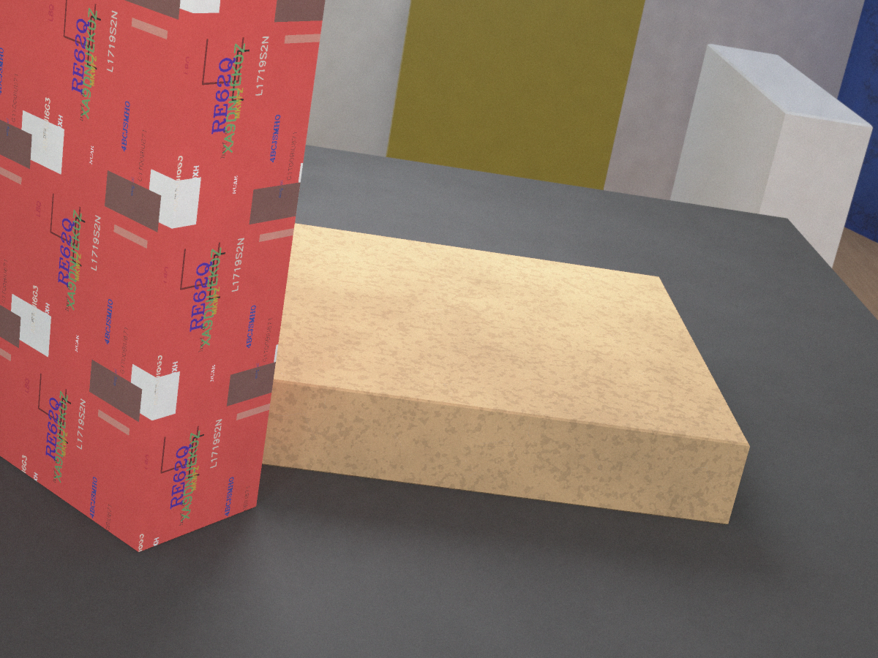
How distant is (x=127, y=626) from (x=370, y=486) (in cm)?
13.3

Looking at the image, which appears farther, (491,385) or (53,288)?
(491,385)

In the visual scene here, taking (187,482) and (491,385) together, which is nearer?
(187,482)

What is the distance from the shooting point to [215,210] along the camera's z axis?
44.2cm

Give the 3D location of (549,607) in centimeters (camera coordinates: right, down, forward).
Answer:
(3.8, 9.7, 48.6)

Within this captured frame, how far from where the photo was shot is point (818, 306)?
2.772 feet

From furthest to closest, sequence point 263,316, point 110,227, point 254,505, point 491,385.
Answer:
point 491,385 → point 254,505 → point 263,316 → point 110,227

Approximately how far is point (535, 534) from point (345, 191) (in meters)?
0.415

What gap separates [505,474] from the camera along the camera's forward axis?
0.551 metres

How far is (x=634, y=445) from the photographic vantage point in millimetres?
548

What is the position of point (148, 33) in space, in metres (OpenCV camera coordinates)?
(-0.087, -0.089, 0.420)

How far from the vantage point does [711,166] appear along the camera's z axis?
9.695 ft

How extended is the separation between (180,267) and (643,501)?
22.0 centimetres

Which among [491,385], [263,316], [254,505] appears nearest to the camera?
[263,316]

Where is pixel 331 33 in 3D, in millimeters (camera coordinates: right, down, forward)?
(-258, -713, 3370)

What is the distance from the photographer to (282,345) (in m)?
0.563

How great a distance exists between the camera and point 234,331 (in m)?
0.470

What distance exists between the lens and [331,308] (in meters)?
0.608

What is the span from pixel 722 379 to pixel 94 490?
348 millimetres

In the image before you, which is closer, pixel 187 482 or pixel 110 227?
pixel 110 227

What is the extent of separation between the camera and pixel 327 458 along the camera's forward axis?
21.46 inches

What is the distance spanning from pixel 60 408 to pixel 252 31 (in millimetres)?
152

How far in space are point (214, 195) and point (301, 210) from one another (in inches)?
16.14
